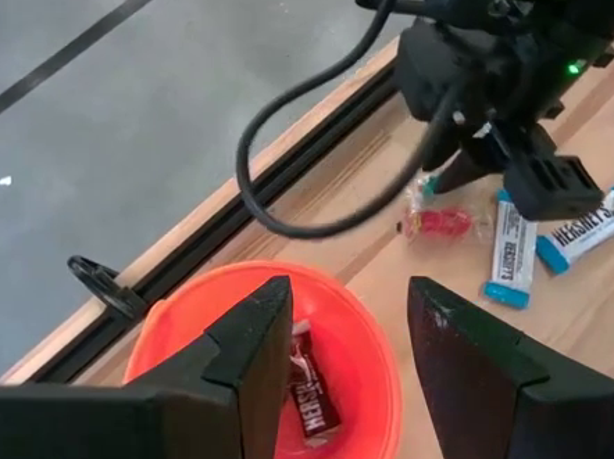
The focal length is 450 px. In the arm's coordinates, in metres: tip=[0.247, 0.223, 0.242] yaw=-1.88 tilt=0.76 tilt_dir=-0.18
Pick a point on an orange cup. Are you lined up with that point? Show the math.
Orange cup: pixel (360, 357)
Spot straight below the gripper: (366, 360)
Error right in the picture ~ -0.003 m
Error up in the picture ~ 0.002 m
Picture right, in the arm's axes = (cos(yaw), sin(yaw)) = (cos(-1.88), sin(-1.88)) = (-0.304, -0.953)
Picture up, in the arm's axes = (-sin(yaw), cos(yaw)) = (0.953, -0.304)
Move = error right * picture right + error up * picture up = -0.003 * (-0.304, -0.953) + 0.002 * (0.953, -0.304) = (0.003, 0.002) m
Target = tip + move = (0.247, 0.223) + (0.003, 0.002) = (0.250, 0.225) m
Distance to move = sqrt(0.003**2 + 0.002**2) = 0.004 m
Lined up (within 0.02 m)? 0.004 < 0.02, so yes
